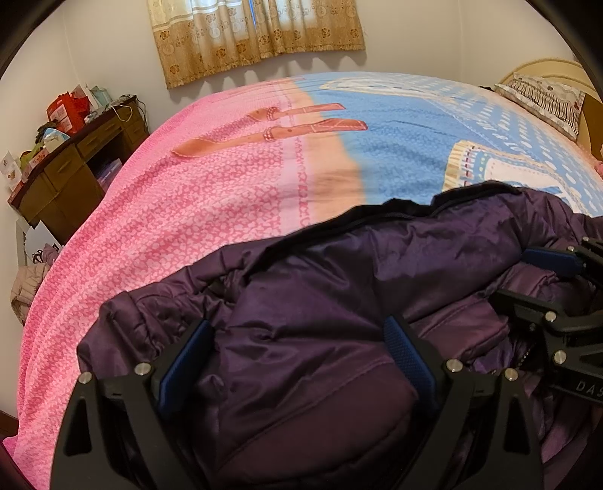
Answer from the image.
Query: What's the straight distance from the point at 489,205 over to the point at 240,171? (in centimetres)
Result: approximately 23.4 centimetres
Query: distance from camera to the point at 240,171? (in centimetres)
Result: approximately 22.1 centimetres
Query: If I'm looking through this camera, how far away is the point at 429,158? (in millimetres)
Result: approximately 202 millimetres
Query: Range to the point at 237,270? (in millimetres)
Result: approximately 119 millimetres
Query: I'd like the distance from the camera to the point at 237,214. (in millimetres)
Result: approximately 180 millimetres
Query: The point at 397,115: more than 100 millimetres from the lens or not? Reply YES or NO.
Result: YES
